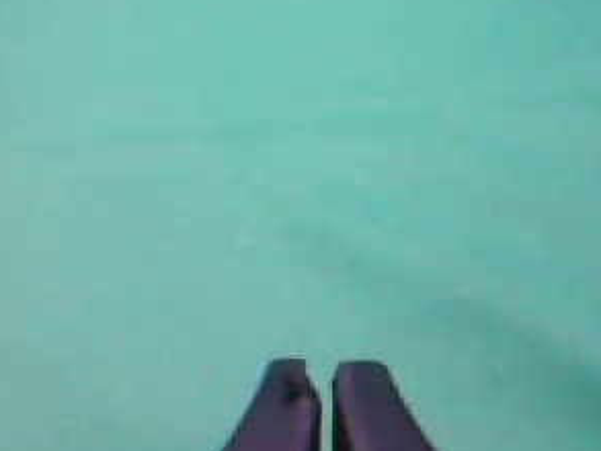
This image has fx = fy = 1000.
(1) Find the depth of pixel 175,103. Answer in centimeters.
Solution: roughly 38.2 centimeters
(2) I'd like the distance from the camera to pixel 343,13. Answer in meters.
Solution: roughly 0.414 meters
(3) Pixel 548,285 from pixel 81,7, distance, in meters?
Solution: roughly 0.247 meters
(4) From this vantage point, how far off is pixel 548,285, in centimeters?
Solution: roughly 29.9 centimeters
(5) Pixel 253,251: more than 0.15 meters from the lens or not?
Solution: yes
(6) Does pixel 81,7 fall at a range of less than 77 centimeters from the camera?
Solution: yes
